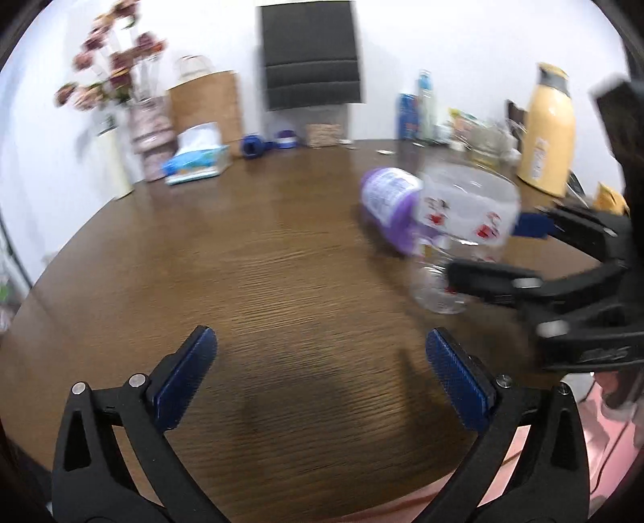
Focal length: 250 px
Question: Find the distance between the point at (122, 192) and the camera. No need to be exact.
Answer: 48 cm

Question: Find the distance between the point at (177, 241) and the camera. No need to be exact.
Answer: 26 cm

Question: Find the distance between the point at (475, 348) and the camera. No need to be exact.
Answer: 13 cm

